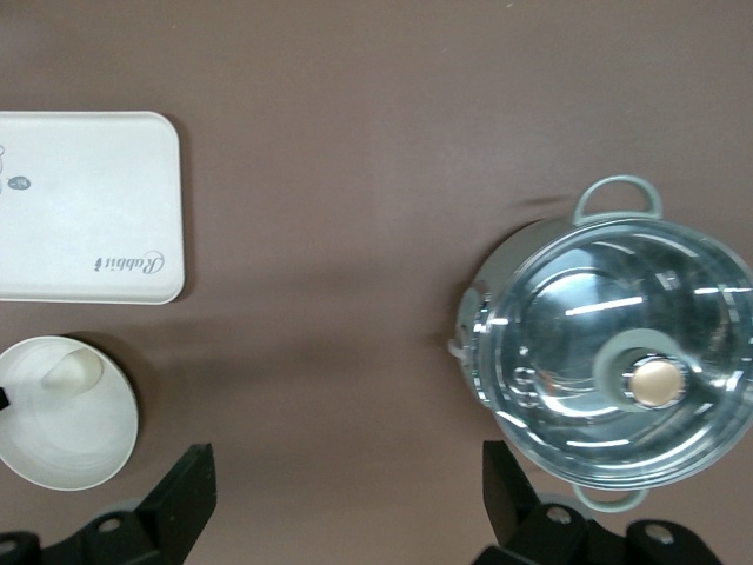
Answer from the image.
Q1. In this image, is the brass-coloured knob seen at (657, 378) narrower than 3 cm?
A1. Nope.

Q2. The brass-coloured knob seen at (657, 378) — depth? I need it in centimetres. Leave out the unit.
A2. 33.7

